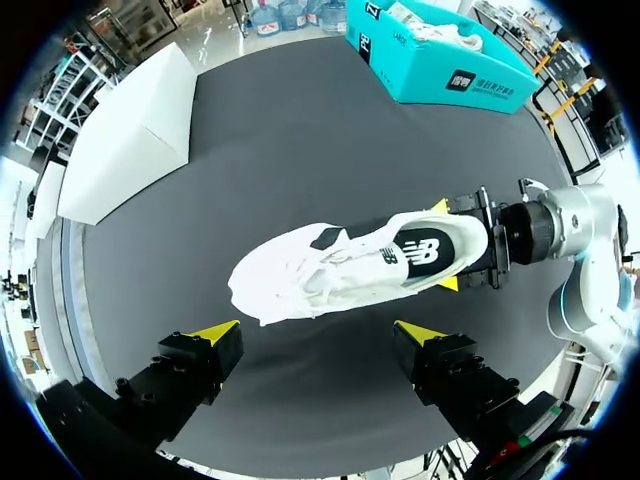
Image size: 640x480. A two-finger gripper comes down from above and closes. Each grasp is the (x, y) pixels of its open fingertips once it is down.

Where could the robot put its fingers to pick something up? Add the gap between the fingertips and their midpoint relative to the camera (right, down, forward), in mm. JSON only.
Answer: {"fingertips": [[370, 223], [374, 308]], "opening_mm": 90, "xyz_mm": [58, 22, 215]}

